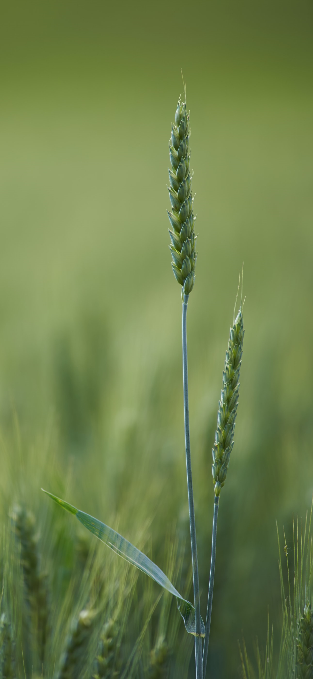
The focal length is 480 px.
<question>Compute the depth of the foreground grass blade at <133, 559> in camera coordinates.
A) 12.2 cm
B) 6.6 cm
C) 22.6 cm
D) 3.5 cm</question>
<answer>C)</answer>
